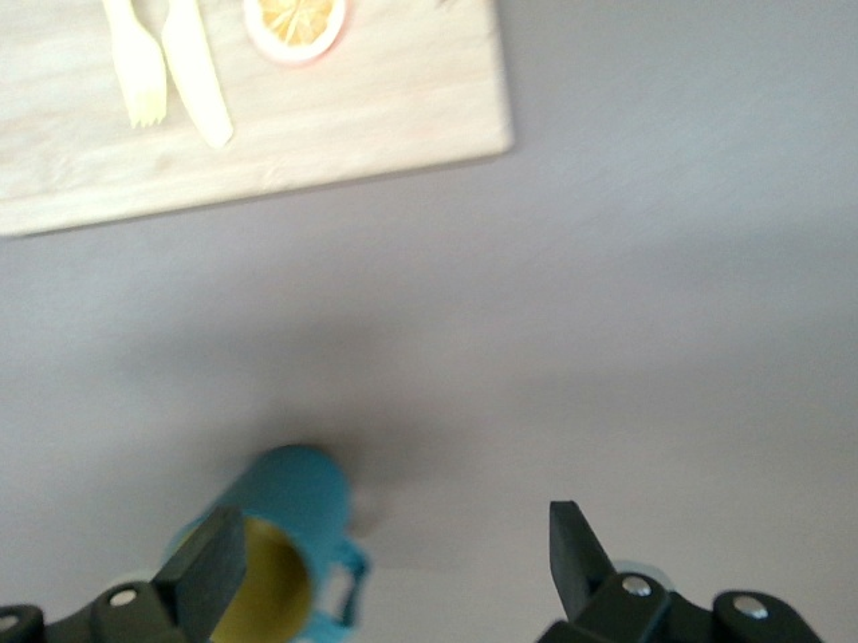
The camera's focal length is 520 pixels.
What's the approach-axis offset to the cup from the fingertips? Roughly is fine. -> Something like 12 centimetres.
Sideways move to line up with the cup, please. Roughly is fine. -> Estimate: 7 centimetres left.
